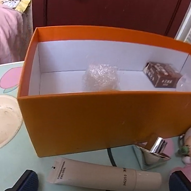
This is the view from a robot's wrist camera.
The open orange box at pixel (129,119) sits 4 inches from the camera.
The bubble-wrap wad at pixel (101,77) sits 7 inches from the camera.
The brown packet at pixel (162,74) sits 8 inches from the camera.
The cream tube at pixel (106,177) sits 4 inches from the camera.
The surface at (177,143) sits 6 inches from the camera.
The surface at (3,139) sits 5 inches from the camera.
